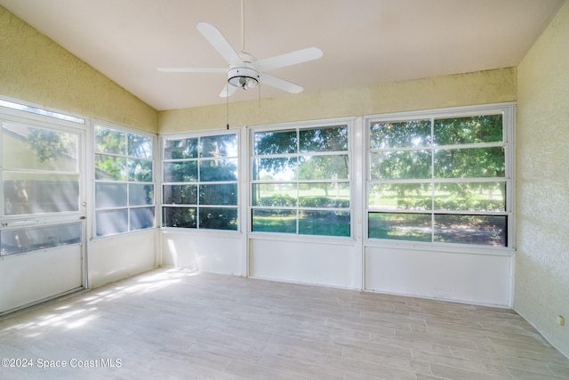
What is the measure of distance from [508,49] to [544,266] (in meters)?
2.22

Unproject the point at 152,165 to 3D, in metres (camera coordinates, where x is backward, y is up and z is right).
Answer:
(-4.61, 0.43, -2.34)

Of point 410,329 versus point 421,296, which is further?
point 421,296

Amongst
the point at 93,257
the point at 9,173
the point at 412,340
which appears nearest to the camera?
the point at 412,340

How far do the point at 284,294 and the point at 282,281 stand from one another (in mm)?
472

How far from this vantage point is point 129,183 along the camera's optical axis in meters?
4.17

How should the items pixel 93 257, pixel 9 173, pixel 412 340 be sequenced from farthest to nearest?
pixel 93 257 → pixel 9 173 → pixel 412 340

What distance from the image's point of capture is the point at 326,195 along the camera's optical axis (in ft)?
12.4

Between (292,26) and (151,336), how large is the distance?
3.30 metres

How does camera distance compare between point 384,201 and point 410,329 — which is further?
point 384,201

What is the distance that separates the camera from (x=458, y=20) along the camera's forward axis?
2.42m

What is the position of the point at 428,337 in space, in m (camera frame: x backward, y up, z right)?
(-2.42, -1.37, 1.35)

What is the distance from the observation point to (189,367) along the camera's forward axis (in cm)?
201

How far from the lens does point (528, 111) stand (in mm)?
2752

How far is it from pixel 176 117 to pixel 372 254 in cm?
384

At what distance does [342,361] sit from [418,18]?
3.11 m

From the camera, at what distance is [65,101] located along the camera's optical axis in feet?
10.7

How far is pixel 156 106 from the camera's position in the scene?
4453 millimetres

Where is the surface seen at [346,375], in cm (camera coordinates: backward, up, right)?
(-193, -138, 46)

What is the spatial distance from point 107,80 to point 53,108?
88 centimetres

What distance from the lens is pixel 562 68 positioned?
2.24 metres

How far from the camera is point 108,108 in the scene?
3.77 metres
